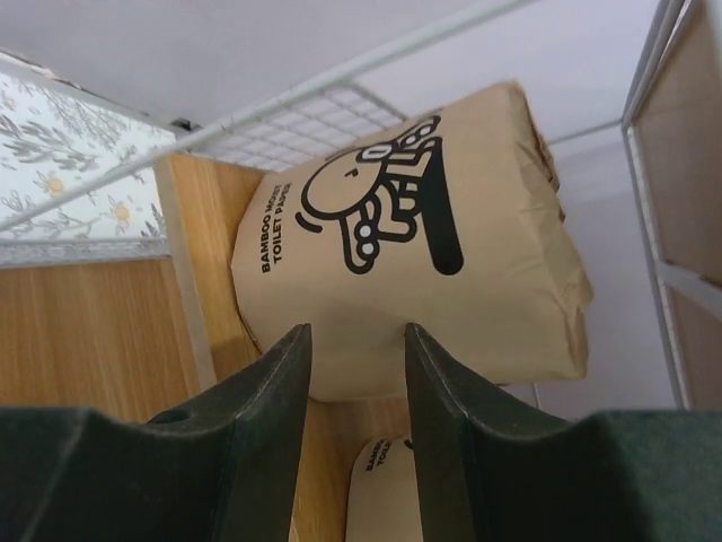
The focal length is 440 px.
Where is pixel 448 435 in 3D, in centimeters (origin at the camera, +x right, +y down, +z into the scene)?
(1.5, 2.7, 7.5)

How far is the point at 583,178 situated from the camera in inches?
12.61

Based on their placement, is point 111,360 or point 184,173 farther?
point 111,360

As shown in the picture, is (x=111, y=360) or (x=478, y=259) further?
(x=111, y=360)

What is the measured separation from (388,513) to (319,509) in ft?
0.10

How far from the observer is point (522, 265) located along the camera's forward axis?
5.23 inches

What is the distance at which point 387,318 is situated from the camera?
15.4 cm

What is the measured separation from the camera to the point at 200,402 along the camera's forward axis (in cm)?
8.2

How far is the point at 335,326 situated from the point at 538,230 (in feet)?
0.25

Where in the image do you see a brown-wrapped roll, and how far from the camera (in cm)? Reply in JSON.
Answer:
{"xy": [417, 248], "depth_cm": 14.4}

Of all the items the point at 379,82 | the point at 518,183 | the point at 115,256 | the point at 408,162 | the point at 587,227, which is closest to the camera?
the point at 518,183

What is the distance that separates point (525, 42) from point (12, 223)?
0.38 metres

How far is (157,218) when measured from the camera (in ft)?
1.45

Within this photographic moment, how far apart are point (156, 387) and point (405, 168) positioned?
338 millimetres

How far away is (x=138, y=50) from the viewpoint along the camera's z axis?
37.6cm

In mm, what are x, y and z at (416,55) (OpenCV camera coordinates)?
(52, -205, 410)

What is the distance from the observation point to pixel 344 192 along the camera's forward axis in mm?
161

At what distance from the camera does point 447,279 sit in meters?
0.14
